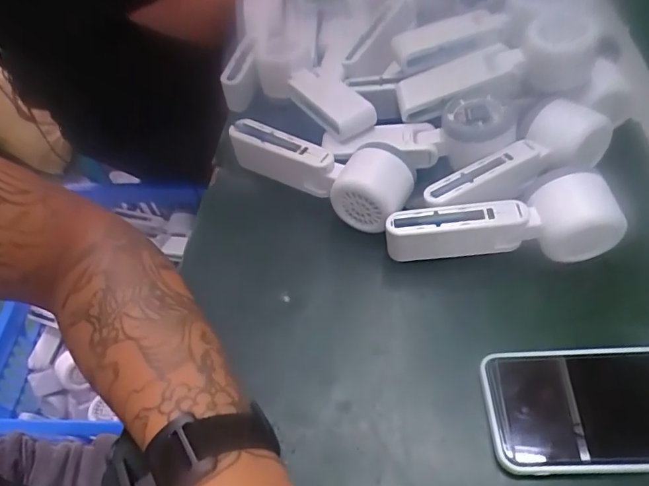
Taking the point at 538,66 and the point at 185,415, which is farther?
the point at 538,66

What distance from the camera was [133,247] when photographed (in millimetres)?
327

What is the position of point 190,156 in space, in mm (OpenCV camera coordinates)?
(-196, -126, 700)

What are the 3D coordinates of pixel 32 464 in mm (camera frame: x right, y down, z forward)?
(-258, 196, 424)

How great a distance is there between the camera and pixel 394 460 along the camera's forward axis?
0.972 ft

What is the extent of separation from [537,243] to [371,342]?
0.146 meters

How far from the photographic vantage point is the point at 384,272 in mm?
385

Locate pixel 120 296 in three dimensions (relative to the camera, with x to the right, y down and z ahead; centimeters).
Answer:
(-12.7, 3.3, 29.8)

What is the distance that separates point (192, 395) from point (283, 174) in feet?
0.727

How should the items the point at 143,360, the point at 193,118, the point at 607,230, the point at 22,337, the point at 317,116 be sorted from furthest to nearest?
the point at 22,337
the point at 193,118
the point at 317,116
the point at 607,230
the point at 143,360

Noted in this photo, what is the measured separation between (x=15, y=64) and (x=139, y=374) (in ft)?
2.323

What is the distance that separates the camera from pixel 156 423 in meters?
0.249

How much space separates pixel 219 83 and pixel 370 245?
236 millimetres

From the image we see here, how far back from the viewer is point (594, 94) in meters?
0.397

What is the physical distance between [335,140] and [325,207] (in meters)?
0.063

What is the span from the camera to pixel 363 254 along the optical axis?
39.4cm

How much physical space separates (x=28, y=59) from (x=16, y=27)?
4.4 cm

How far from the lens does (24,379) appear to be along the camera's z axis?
762 millimetres

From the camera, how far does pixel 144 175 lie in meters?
0.819

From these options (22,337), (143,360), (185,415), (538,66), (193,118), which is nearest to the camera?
(185,415)

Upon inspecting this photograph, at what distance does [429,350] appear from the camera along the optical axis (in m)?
0.333

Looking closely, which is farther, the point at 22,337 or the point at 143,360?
the point at 22,337

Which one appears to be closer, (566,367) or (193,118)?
(566,367)
